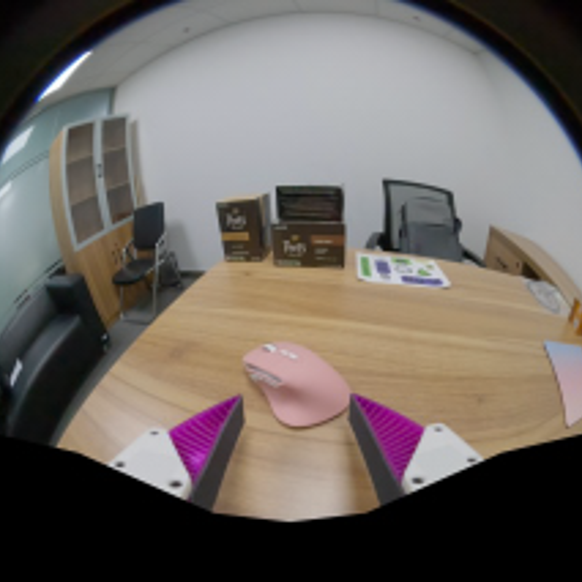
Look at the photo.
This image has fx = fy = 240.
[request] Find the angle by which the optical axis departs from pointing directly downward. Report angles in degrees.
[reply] 59
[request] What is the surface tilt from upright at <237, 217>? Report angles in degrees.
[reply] 1
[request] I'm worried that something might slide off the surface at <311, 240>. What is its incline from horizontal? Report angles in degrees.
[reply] 90
